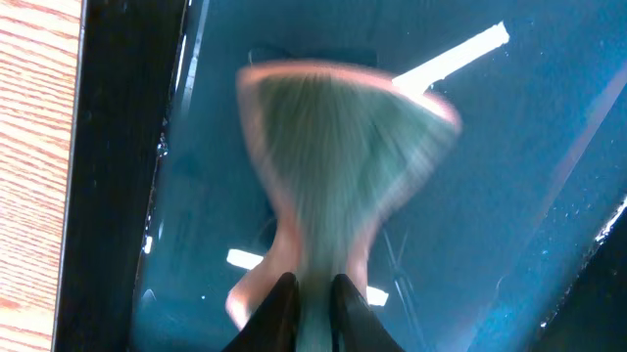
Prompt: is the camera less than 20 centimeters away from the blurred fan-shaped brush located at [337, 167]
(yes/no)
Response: Yes.

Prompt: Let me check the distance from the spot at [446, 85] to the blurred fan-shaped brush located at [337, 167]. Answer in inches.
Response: 2 inches.

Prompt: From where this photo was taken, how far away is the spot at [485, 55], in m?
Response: 0.11 meters.

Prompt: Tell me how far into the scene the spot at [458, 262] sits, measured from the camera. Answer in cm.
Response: 13 centimeters.

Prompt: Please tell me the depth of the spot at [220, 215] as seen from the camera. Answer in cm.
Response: 13 centimeters.

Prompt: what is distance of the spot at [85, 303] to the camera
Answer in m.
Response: 0.11 meters.

